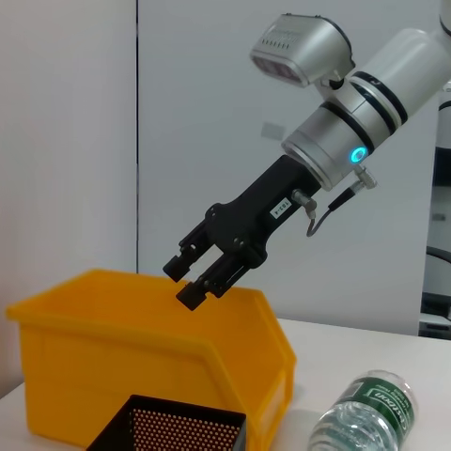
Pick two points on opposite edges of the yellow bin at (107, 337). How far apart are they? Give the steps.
Real span ≈ 23.8 cm
Edges: (21, 357), (294, 363)
Span in the image = √((294 - 21)² + (363 - 357)²) = 273 px
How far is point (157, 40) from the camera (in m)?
0.809
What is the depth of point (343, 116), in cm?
41.4
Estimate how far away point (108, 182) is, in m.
0.777
